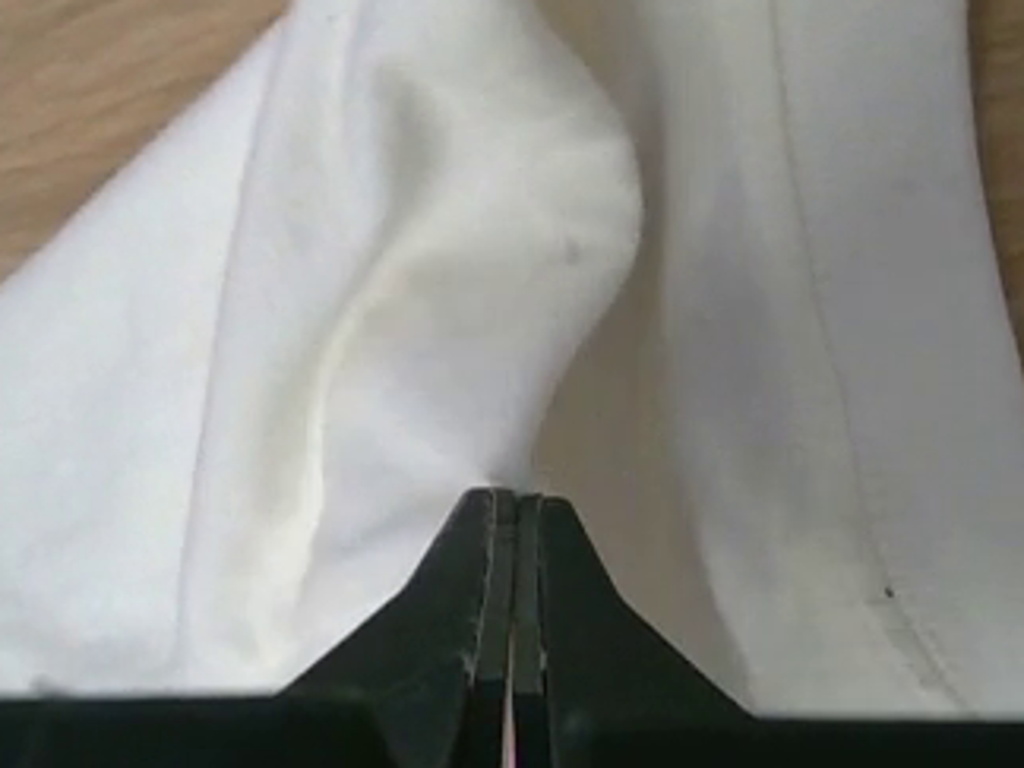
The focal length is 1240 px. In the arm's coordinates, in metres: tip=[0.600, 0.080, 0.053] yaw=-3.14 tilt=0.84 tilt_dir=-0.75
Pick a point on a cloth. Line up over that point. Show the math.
Cloth: pixel (579, 197)
Going straight down, the gripper lands at: (613, 465)
Offset right in the image ≈ -0.005 m
Offset up in the image ≈ 0.036 m
Image right, in the arm's axes = (cos(yaw), sin(yaw)) = (cos(-3.14), sin(-3.14)) = (-1.000, -0.002)
Image up, in the arm's axes = (-sin(yaw), cos(yaw)) = (0.002, -1.000)
Move = offset right · image right + offset up · image up = -0.005 · (-1.000, -0.002) + 0.036 · (0.002, -1.000) = (0.005, -0.036) m
New position = tip + move = (0.600, 0.080) + (0.005, -0.036) = (0.605, 0.044) m
Length of the move = √(0.005² + (-0.036)²) = 0.036 m
Lined up to begin with (within 0.02 m)? 0.036 ≥ 0.02, so no
